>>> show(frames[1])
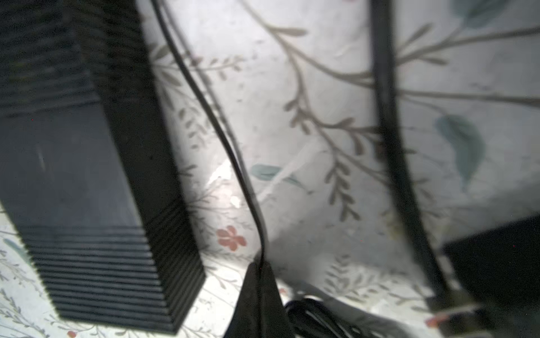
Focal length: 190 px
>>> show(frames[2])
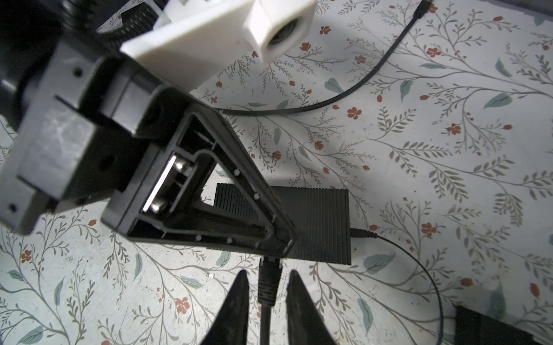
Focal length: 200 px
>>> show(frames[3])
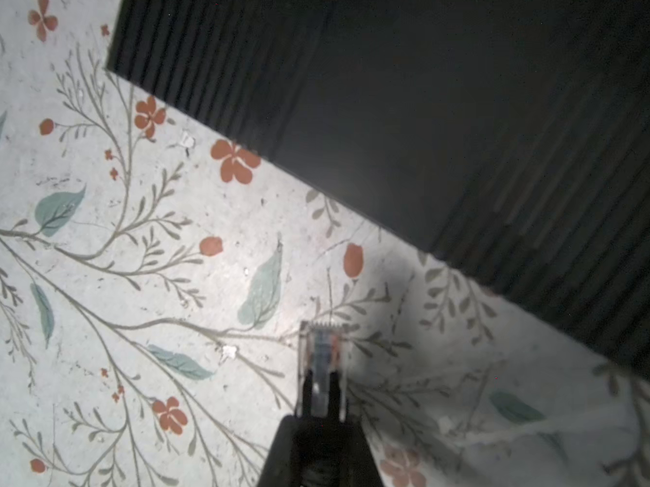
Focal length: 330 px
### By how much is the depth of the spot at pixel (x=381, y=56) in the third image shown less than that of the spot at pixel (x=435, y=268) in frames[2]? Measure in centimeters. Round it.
13

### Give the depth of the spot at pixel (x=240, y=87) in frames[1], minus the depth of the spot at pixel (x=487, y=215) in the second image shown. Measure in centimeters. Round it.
-13

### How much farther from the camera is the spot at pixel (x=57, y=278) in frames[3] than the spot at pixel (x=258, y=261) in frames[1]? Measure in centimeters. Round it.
4

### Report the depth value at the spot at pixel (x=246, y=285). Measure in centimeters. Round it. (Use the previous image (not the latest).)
8

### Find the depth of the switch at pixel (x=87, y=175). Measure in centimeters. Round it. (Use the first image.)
6

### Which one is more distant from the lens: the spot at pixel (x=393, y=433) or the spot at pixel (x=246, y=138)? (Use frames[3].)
spot at pixel (x=393, y=433)

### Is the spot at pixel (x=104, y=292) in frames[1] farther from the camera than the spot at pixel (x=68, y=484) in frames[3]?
No

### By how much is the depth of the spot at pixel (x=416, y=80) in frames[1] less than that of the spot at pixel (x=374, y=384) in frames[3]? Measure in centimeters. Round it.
4

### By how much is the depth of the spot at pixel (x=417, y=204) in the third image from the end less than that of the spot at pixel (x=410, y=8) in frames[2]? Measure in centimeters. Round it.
22

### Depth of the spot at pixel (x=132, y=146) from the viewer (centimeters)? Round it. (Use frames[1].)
6

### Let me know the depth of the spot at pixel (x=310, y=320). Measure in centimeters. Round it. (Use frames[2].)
7

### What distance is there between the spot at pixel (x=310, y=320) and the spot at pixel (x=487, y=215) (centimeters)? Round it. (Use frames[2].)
24

